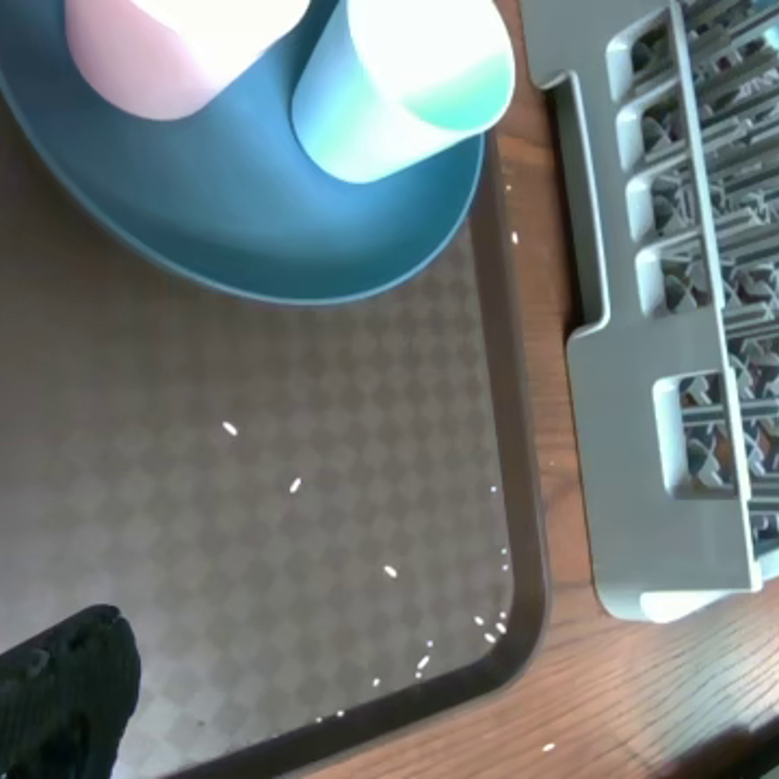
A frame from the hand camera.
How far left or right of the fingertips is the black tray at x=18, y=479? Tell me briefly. Something like 15.6 centimeters to the left.
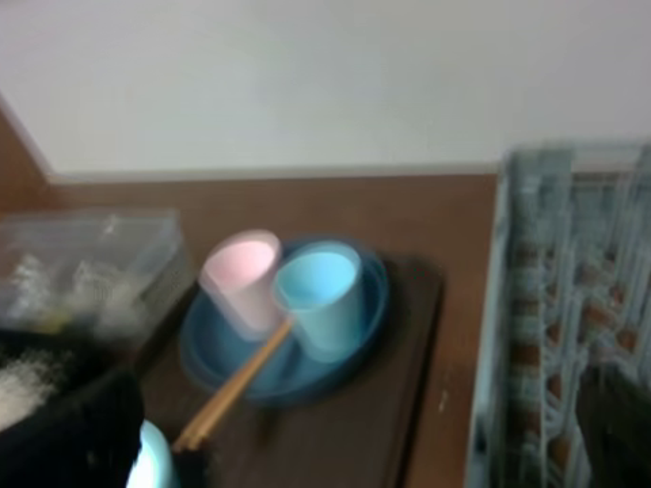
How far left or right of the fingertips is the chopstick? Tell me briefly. Something like 10.9 centimeters to the left.
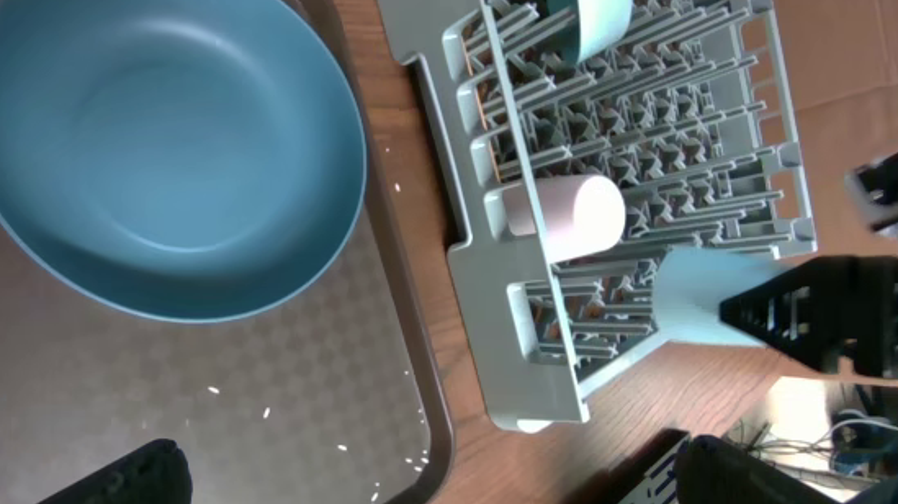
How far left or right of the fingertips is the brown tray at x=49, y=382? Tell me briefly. Something like 20.2 centimeters to the left.
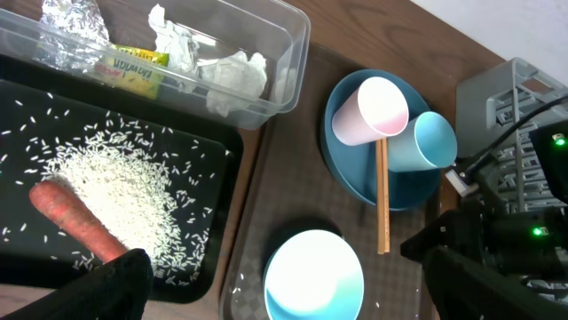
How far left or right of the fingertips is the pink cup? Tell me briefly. Something like 10.5 centimeters to the right.
